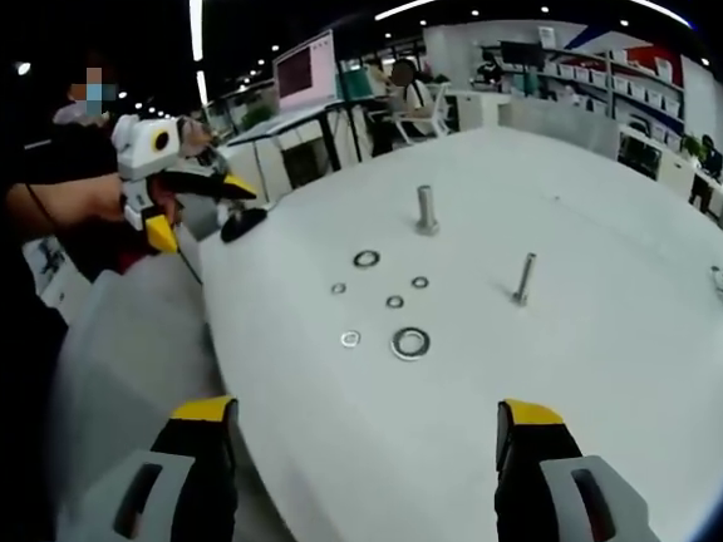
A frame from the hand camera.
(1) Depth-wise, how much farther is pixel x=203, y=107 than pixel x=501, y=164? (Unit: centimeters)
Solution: 276.7
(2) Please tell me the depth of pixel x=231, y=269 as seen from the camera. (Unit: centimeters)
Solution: 40.0
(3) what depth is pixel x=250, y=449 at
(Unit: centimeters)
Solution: 17.4
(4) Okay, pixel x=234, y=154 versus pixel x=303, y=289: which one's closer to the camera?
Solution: pixel x=303, y=289
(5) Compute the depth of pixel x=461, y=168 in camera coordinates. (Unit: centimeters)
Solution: 54.0
